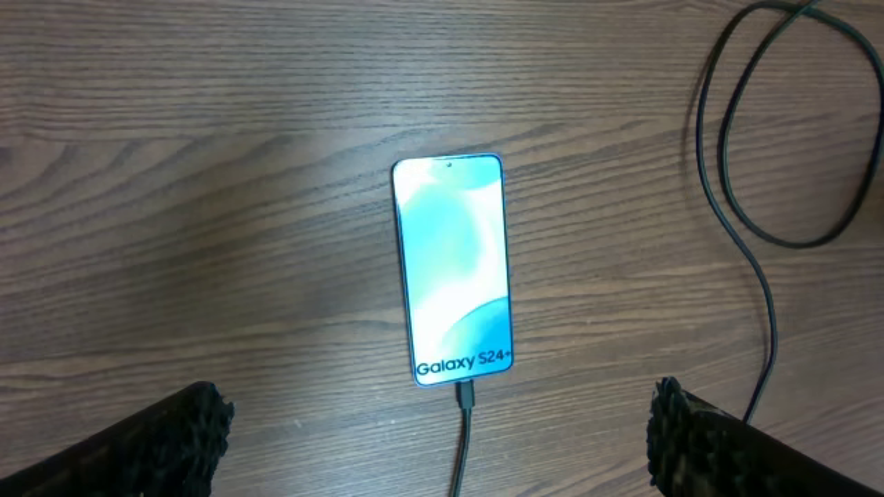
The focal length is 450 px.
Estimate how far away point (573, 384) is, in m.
0.360
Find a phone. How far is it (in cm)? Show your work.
Position in the image: (446, 187)
Endpoints: (446, 157), (464, 379)
Size in pixels = sqrt((464 - 446)^2 + (379 - 157)^2) = 223 px
Actual size ≈ 15.7 cm
Distance = focal length * actual size / size in pixels = 450 * 15.7 / 223 = 31.7 cm
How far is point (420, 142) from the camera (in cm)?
30.0
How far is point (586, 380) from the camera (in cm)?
36.2
